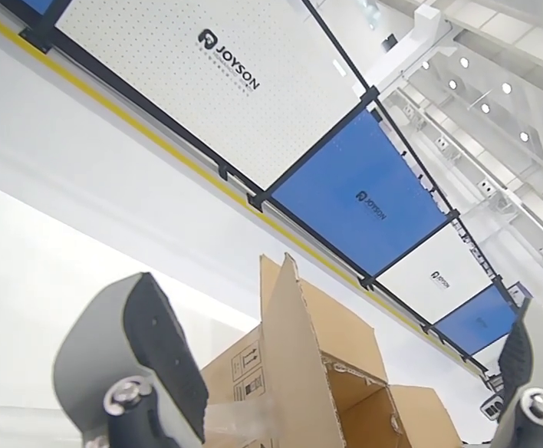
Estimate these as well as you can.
- the surface at [446, 332] depth: 406 cm
- Euclidean the surface at [439, 435]–the surface at [69, 385]: 65 cm
- sensor-to-surface at [210, 16] distance: 224 cm
- proximity winner the surface at [69, 385] vs the surface at [66, 219]: The surface at [69, 385]
- dist the surface at [66, 219] to the surface at [210, 16]: 140 cm
- camera-to-surface at [303, 55] distance: 237 cm
- deeper of the surface at [439, 435] and the surface at [494, 55]: The surface at [494, 55]
- distance the surface at [303, 55] to the surface at [494, 55]: 577 cm
